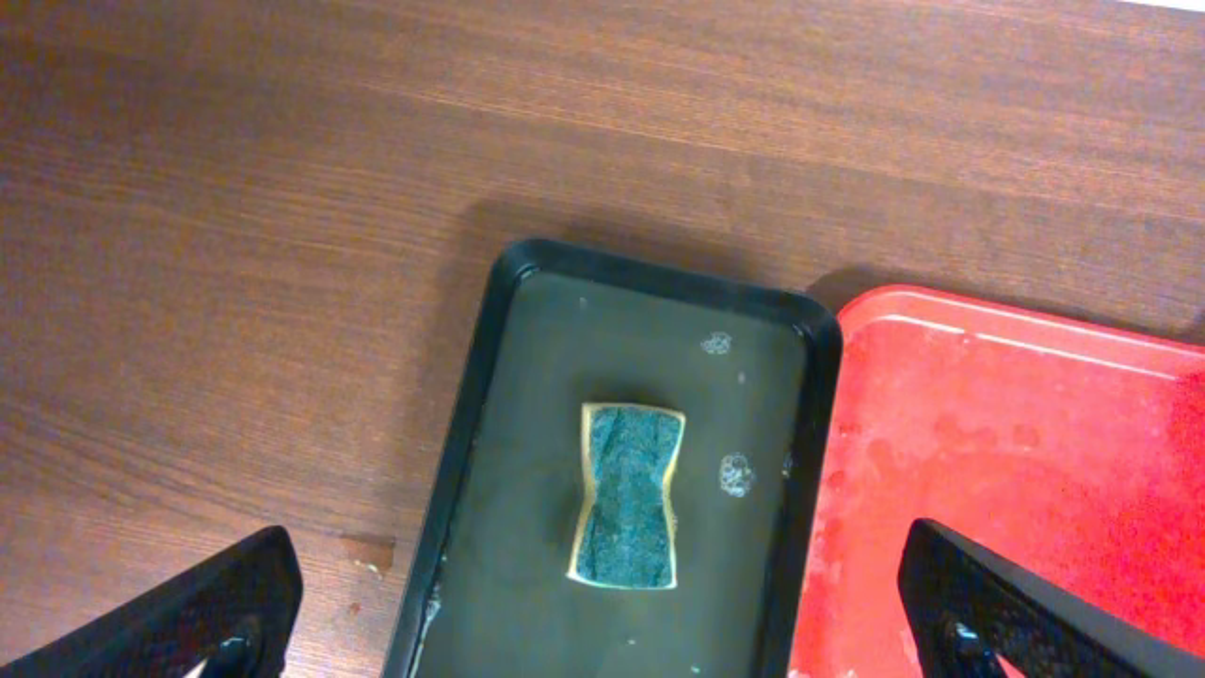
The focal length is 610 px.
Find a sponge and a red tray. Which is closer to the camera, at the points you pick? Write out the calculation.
Sponge: pixel (622, 558), depth ≈ 30.6 cm
Red tray: pixel (1019, 430), depth ≈ 34.5 cm
Compare the depths: 30.6 < 34.5
Closer: sponge
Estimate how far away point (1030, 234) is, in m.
0.369
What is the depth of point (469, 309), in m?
0.364
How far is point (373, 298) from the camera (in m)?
0.367
